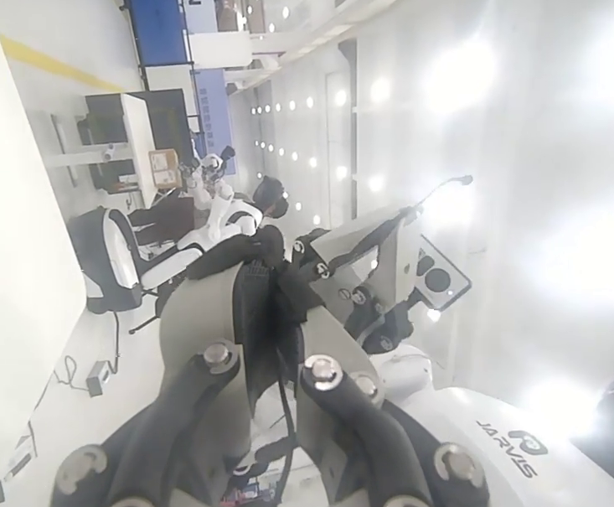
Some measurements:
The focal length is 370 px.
So how far away from us is pixel (x=549, y=287) in this picture?
Options: 6 feet | 2 feet | 4 feet | 10 feet
10 feet

Is pixel (x=414, y=95) farther from the camera than pixel (x=153, y=51)?
Options: Yes | No
No

Depth-wise, how much farther is pixel (x=483, y=271) than pixel (x=265, y=259)?
Options: 13 feet | 25 feet | 100 feet | 50 feet
13 feet

How far away from the viewer does pixel (x=217, y=111) sit?
Options: 11 feet | 21 feet
21 feet

